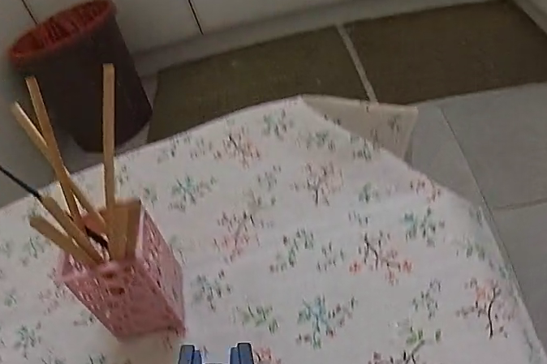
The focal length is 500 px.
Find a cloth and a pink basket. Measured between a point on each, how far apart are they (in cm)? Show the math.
Cloth: at (371, 291), depth ≈ 40.1 cm
Pink basket: at (136, 294), depth ≈ 40.7 cm
Difference across the image ≈ 19.4 cm
Depth difference = 40.7 − 40.1 = 0.6 cm
Distance = √(difference across the image² + depth difference²) = √(19.4² + 0.6²) = 19.4 cm
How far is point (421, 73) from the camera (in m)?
0.978
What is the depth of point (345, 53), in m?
1.102
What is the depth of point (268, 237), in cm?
47.5
